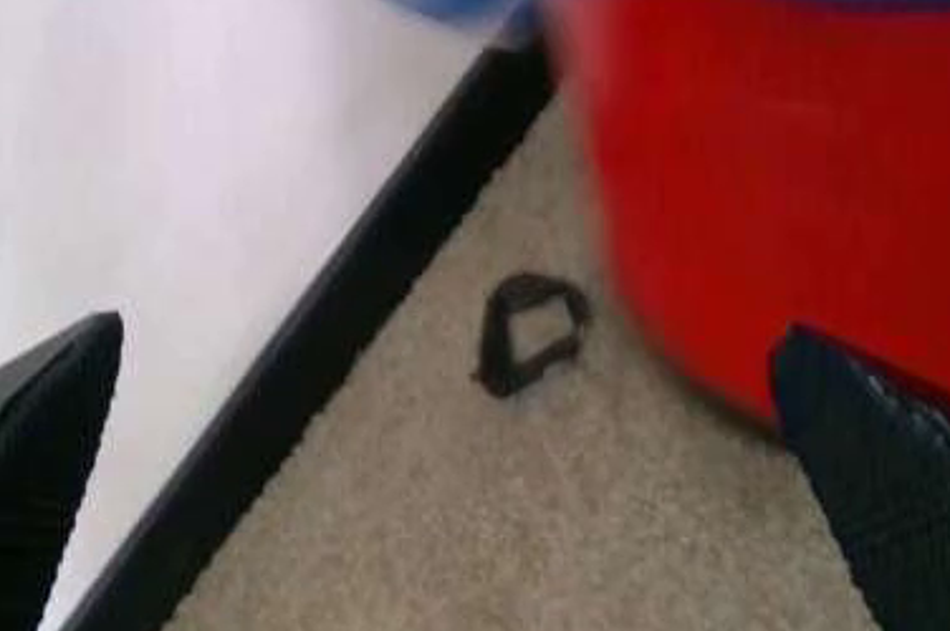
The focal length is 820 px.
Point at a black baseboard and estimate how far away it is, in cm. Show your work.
Location: (509, 84)
Opposite edges: (184, 463), (247, 509)
Apparent span = √((247 − 184)² + (509 − 463)²) = 78 px
Real span ≈ 4.4 cm
Depth = focal length × real span ÷ apparent span = 820 × 4.4 ÷ 78 = 46.3 cm
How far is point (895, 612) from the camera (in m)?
0.096
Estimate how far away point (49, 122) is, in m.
0.394
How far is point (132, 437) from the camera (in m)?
0.458
